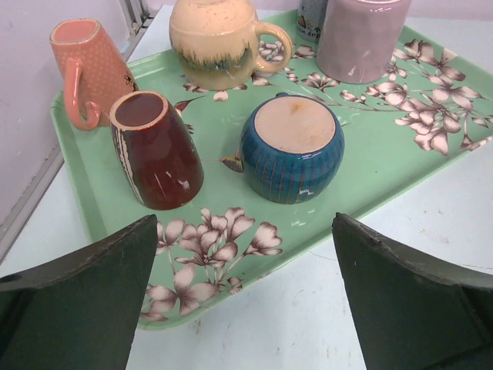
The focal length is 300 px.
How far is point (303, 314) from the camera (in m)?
0.217
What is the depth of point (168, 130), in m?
0.214
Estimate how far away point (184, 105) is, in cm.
33.9
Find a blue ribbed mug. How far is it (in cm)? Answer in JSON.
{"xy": [292, 154], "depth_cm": 21.6}
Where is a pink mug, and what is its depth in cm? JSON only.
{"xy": [85, 65], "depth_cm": 27.3}
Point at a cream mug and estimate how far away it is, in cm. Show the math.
Pixel: (216, 39)
Opposite edges: (172, 45), (292, 45)
Apparent span = 292 - 172 = 120 px
Real span: about 12.7 cm
Depth = focal length * real span / apparent span = 300 * 12.7 / 120 = 31.8 cm
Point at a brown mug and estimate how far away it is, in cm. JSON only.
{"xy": [158, 154], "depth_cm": 21.7}
